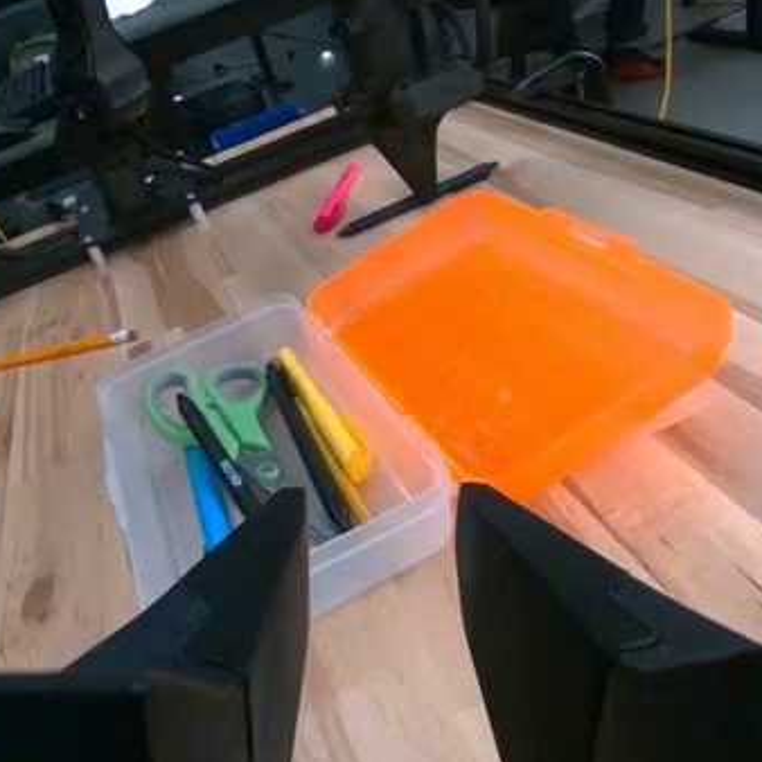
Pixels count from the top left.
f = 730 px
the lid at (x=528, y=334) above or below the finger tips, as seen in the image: above
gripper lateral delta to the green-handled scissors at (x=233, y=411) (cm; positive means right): -5.2
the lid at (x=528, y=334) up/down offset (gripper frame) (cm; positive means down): 5.6
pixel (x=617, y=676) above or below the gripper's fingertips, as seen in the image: below
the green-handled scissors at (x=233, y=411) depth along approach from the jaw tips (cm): 27.1
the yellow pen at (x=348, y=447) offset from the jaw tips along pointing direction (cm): 22.0
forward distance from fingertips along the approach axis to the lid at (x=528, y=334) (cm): 28.0
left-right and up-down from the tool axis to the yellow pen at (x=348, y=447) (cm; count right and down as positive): 0.8, 9.4
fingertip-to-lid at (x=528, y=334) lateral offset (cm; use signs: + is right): 10.6
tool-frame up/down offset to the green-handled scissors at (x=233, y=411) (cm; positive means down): 9.7
